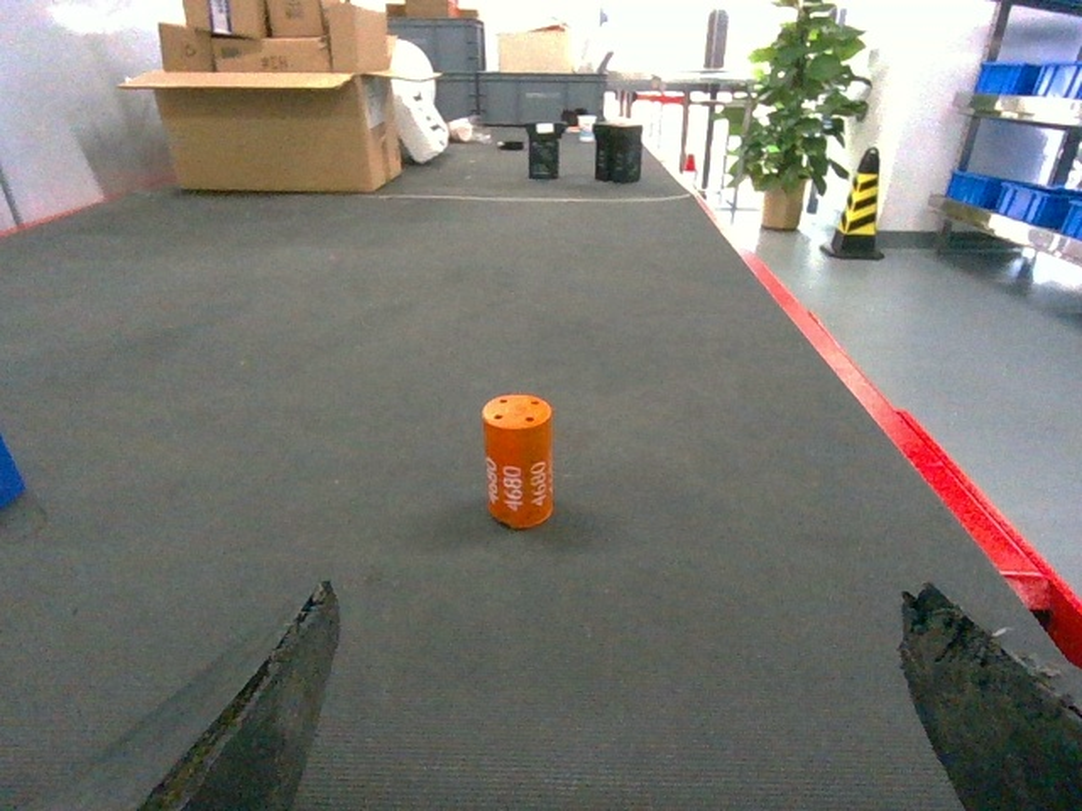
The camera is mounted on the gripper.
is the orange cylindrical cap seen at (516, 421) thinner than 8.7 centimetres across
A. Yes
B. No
A
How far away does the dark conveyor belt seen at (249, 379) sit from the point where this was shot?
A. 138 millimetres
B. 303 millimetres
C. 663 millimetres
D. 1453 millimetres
C
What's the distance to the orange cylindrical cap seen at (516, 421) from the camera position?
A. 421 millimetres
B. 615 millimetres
A
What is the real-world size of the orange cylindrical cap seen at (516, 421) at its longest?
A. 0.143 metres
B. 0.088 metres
B
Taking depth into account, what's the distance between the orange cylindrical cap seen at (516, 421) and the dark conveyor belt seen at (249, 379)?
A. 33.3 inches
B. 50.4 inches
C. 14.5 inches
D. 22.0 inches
C
